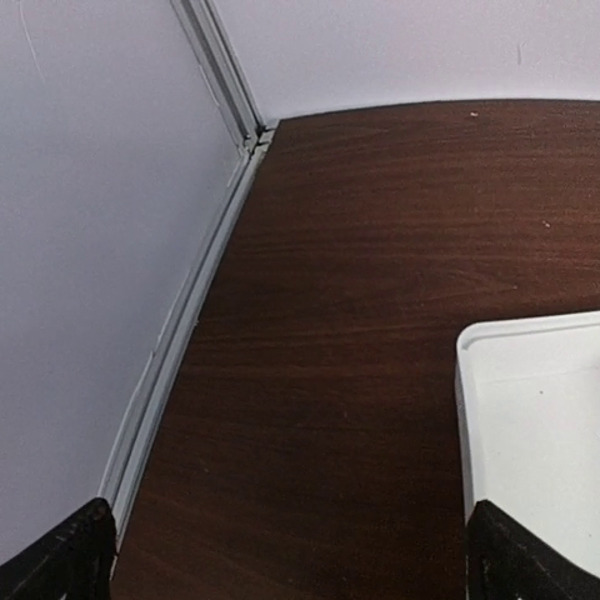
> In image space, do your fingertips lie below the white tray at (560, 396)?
yes
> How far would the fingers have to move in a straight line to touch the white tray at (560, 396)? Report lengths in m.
roughly 0.156 m
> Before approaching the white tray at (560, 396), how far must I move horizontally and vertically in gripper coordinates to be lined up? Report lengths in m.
right 0.132 m, down 0.023 m
